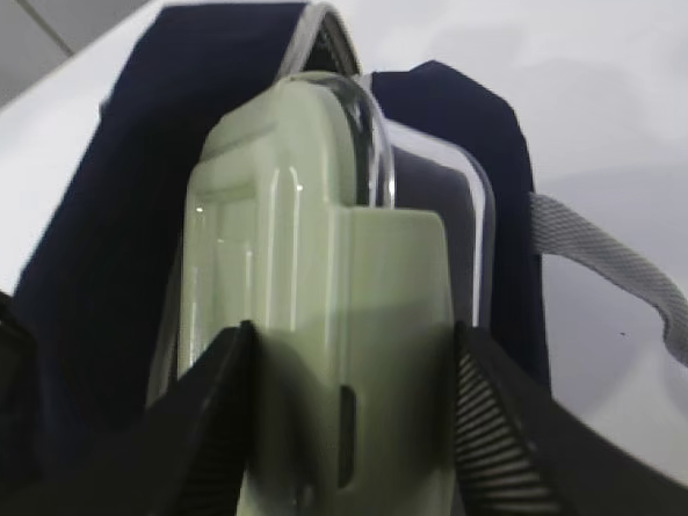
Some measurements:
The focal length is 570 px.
Do you think the point at x=424, y=445 or the point at x=606, y=146 is closer to the camera?
point at x=424, y=445
Estimate the true distance between the point at x=606, y=146 and the point at x=588, y=89. [cm] Just the number.
5
Tell me the distance from the camera to the point at x=268, y=399. [cm] Just the number.
11
What's the depth to the point at x=344, y=233? [cm] Just the number.
10
What distance is the point at x=576, y=350 from the camera at? [cm] Just the number.
33
The point at x=552, y=276 or the point at x=588, y=89: which one is farther away from the camera?
point at x=588, y=89
